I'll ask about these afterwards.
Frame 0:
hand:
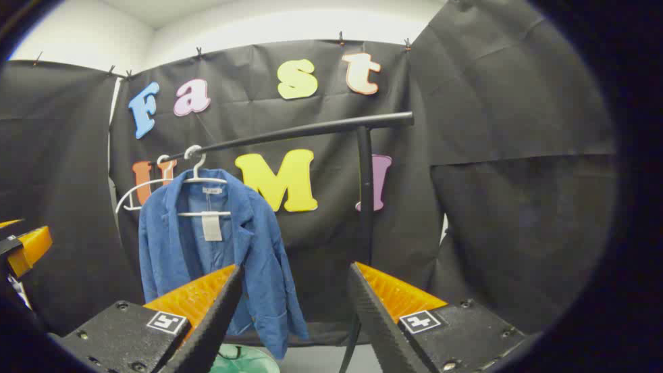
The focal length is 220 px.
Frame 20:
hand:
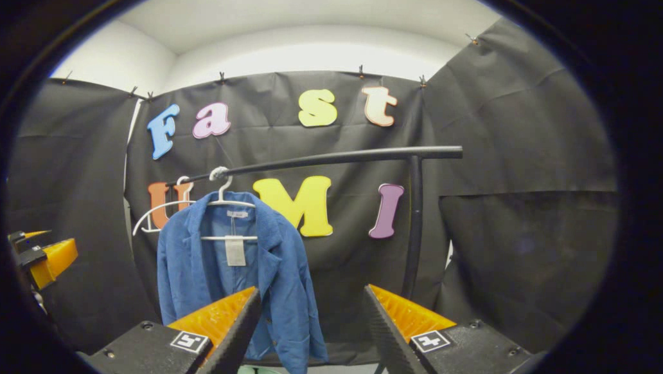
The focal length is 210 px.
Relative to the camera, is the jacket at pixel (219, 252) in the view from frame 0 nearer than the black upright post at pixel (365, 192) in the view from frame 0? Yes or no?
No.
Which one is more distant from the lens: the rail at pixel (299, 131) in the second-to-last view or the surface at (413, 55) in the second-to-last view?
That's the surface at (413, 55) in the second-to-last view.
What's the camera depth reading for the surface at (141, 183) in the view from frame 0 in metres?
Looks like 0.85 m.
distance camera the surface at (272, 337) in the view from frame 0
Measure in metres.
I'd say 0.49 m.
